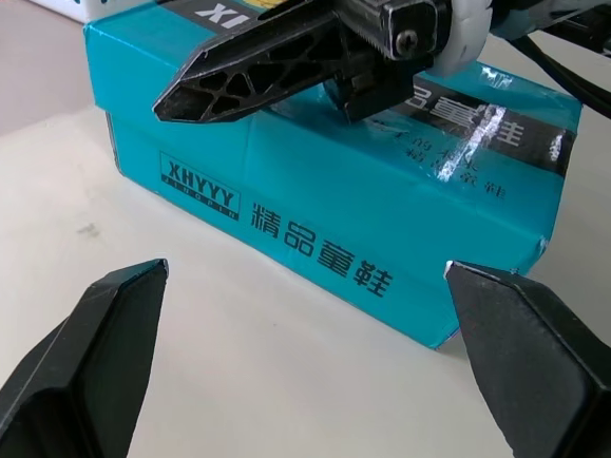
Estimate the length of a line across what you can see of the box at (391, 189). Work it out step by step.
Physical span ≈ 20.7 cm
Endpoints: (108, 117), (552, 230)
Apparent span = √((552 − 108)² + (230 − 117)²) = 458 px
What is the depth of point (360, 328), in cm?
20.4
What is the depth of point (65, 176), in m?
0.243
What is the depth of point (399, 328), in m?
0.202
